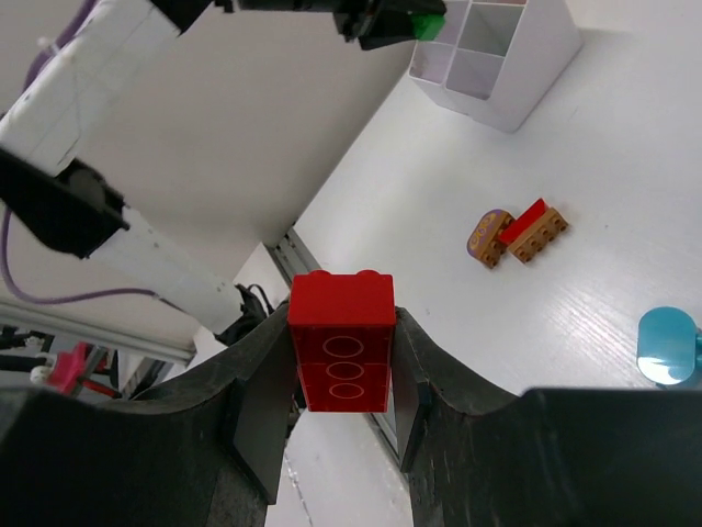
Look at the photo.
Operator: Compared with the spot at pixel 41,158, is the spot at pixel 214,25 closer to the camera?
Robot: Nope.
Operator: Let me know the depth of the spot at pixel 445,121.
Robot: Around 0.664 m.
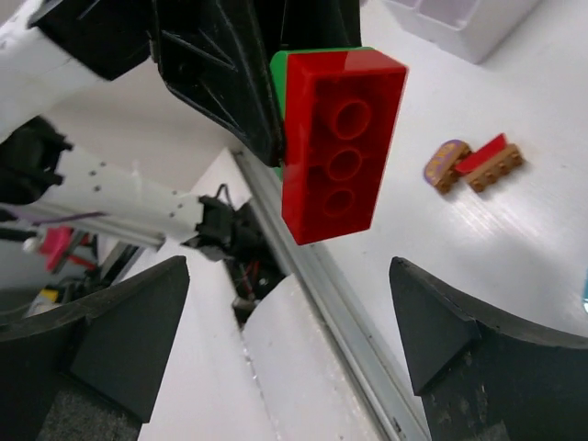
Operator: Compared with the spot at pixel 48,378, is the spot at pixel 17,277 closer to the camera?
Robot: Nope.
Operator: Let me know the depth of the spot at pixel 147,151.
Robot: Around 0.771 m.
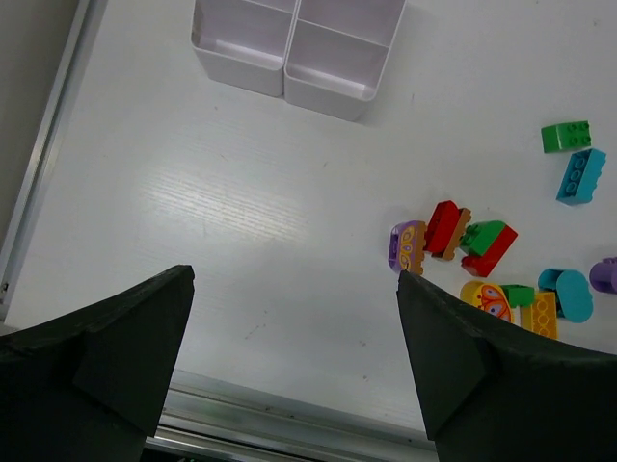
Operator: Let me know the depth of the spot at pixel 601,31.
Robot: Around 0.478 m.
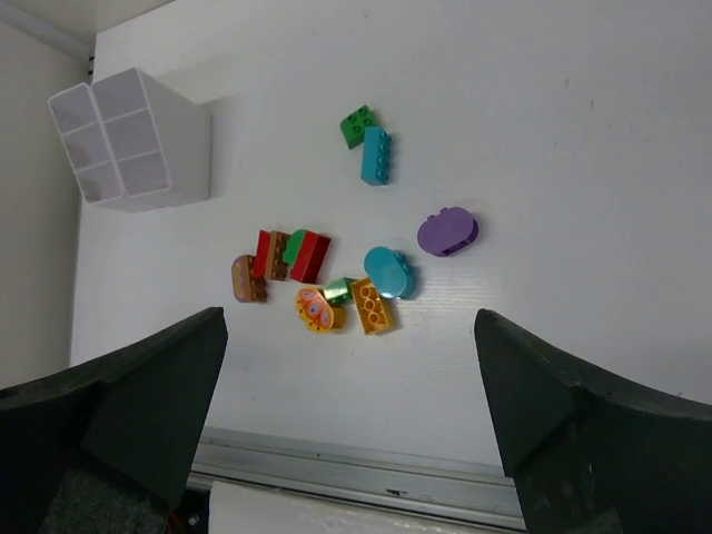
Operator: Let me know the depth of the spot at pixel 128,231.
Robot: Around 0.728 m.
